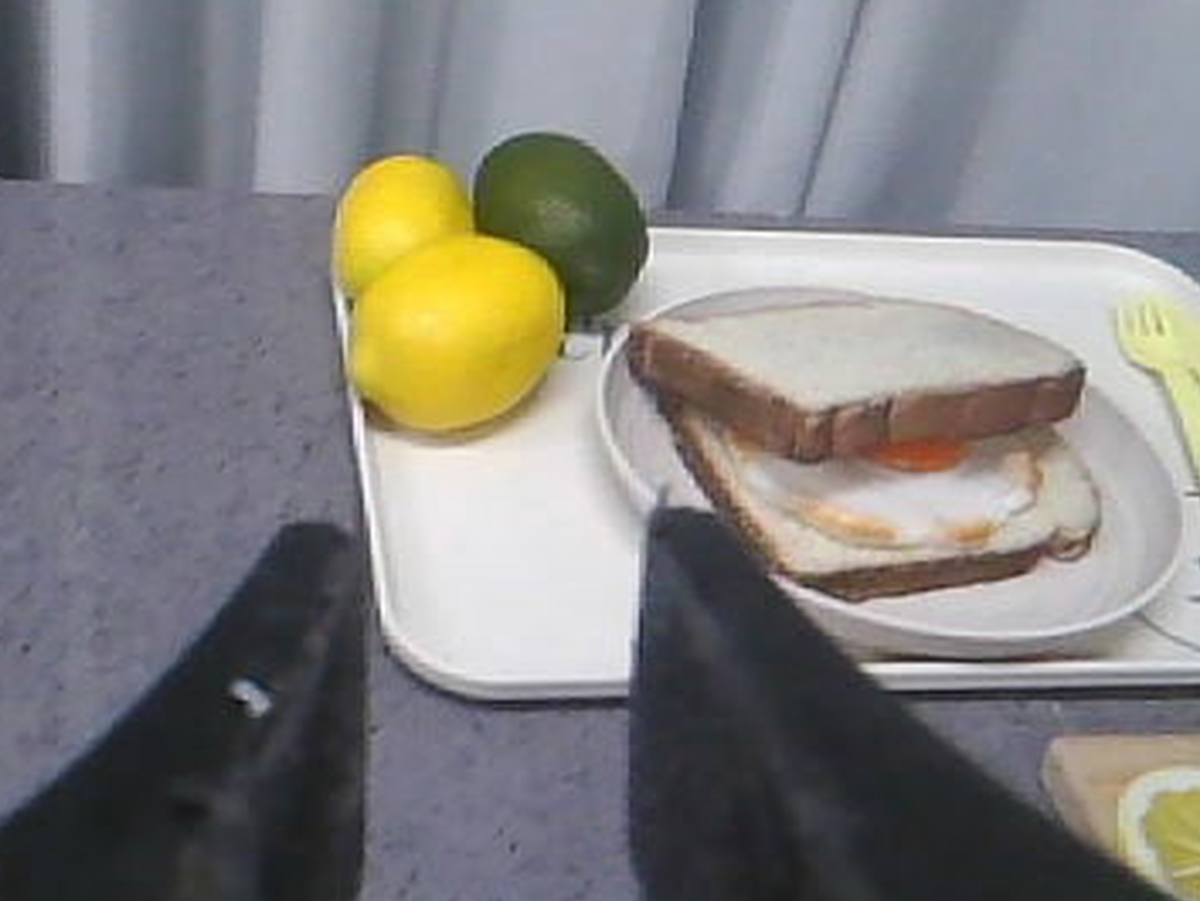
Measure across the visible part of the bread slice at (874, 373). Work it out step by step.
Real span ≈ 13.9 cm
Opposite edges: (666, 397), (1068, 352)
Span in the image = √((1068 - 666)² + (397 - 352)²) = 405 px
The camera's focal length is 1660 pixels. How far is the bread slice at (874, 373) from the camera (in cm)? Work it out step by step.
Distance = focal length · real span / span in the image = 1660 · 13.9 / 405 = 57.0 cm
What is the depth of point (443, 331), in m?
0.553
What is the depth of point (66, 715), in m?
0.457
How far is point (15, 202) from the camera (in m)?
0.694
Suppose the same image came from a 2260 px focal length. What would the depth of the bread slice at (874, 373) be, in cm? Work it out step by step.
Distance = focal length · real span / span in the image = 2260 · 13.9 / 405 = 77.6 cm
